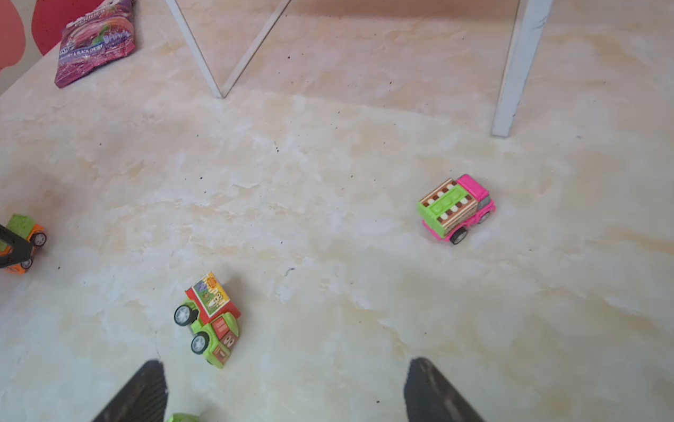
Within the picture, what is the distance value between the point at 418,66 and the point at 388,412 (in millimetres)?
283

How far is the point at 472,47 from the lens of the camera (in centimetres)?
35.9

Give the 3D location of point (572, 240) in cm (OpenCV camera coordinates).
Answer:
(15.0, 1.6, 26.1)

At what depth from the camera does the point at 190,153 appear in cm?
35.6

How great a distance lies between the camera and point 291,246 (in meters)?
0.287

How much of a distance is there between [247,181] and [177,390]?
6.53 inches

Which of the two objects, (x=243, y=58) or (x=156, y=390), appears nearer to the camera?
(x=156, y=390)

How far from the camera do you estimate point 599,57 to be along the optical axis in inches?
12.91

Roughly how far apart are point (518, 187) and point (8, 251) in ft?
1.466

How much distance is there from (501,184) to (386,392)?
0.530 feet

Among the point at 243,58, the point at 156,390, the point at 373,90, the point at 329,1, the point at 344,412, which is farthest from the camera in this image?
the point at 329,1

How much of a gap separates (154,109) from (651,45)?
489 millimetres

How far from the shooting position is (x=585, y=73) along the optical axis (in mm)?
322

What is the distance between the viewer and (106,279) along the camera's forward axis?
0.299 meters

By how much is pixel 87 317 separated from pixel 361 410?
0.765 ft

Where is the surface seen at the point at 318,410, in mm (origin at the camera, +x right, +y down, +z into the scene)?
(-14, 114, 233)

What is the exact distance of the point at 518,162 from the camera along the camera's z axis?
0.960ft

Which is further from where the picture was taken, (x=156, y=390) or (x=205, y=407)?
(x=205, y=407)

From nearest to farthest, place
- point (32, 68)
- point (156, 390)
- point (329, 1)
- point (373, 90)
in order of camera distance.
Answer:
point (156, 390) → point (373, 90) → point (329, 1) → point (32, 68)

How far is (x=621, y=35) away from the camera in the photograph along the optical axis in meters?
0.335

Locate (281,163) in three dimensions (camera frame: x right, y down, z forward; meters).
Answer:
(-0.054, -0.042, 0.329)

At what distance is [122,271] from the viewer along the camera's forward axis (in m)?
0.300

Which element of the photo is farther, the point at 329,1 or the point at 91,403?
the point at 329,1
